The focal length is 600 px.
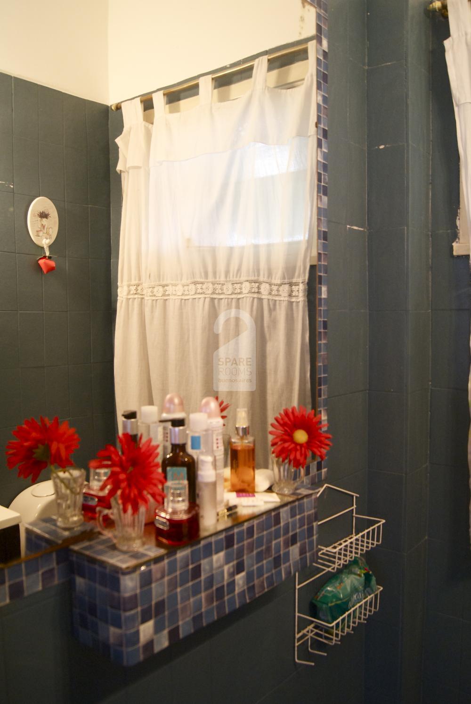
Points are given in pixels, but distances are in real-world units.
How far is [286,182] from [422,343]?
0.71 m

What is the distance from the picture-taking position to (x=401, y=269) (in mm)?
1790

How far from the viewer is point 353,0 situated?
175 centimetres

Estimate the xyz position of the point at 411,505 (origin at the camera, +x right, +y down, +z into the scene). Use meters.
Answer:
(0.54, 0.47, 1.84)

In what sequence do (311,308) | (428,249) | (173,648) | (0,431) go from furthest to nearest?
(428,249) > (311,308) > (173,648) > (0,431)

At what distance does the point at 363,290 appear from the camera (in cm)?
184

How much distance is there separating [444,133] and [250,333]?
974 millimetres

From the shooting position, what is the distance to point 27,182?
0.97 metres

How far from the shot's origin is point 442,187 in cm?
188

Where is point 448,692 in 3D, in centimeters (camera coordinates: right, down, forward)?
(67, 108, 190)

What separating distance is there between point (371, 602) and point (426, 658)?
0.31m

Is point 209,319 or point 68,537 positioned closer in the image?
point 68,537

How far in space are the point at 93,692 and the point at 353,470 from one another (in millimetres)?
985

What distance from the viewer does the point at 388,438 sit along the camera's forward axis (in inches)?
72.3

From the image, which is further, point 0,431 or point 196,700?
point 196,700

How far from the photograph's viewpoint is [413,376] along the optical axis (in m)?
1.82

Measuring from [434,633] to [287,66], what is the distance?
68.9 inches

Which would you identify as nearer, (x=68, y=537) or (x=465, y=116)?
(x=68, y=537)

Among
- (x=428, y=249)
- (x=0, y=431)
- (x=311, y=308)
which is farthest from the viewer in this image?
(x=428, y=249)

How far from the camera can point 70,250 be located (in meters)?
1.04

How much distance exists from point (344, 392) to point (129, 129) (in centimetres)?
97

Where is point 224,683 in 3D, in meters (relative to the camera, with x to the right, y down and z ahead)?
(-0.02, 0.75, 1.35)

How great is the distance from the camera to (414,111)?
178 cm
